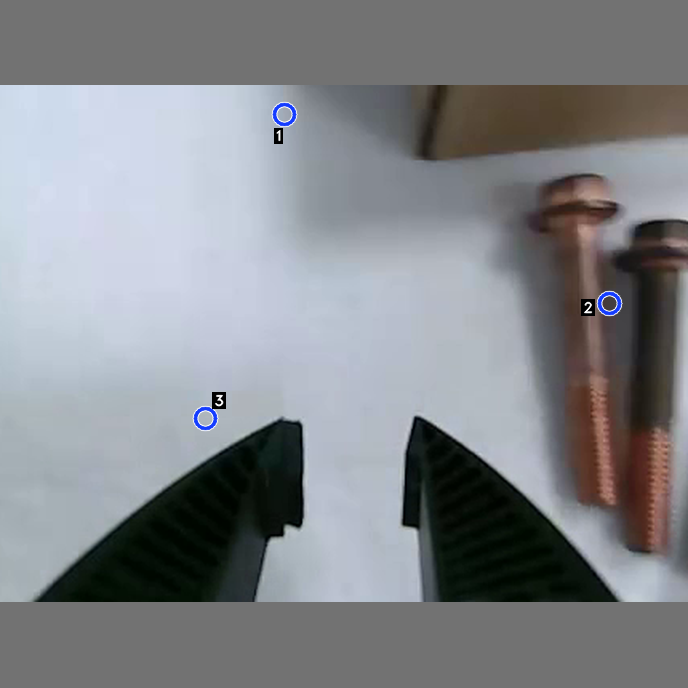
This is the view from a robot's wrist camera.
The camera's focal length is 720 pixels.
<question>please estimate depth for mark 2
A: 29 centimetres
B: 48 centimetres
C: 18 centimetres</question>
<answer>C</answer>
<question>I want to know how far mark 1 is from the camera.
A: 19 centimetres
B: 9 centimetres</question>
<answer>A</answer>
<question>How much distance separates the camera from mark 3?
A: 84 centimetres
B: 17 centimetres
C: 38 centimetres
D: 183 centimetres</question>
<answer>B</answer>
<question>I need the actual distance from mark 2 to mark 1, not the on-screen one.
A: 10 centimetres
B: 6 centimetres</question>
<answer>A</answer>
